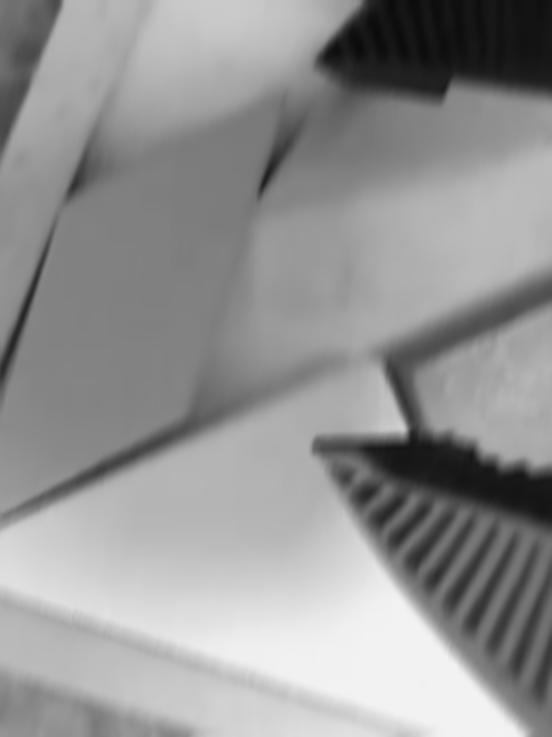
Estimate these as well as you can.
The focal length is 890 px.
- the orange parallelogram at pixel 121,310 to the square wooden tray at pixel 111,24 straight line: 0.04 m.
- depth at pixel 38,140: 0.12 m.
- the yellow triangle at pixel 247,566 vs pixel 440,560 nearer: Pixel 440,560.
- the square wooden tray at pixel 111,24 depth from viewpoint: 0.12 m.
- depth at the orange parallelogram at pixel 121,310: 0.12 m.
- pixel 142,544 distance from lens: 0.13 m.
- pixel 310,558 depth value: 0.13 m.
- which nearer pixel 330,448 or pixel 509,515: Pixel 509,515.
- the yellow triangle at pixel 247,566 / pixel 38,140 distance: 0.07 m.
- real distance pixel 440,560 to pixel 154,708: 0.05 m.
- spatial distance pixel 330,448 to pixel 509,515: 0.03 m.
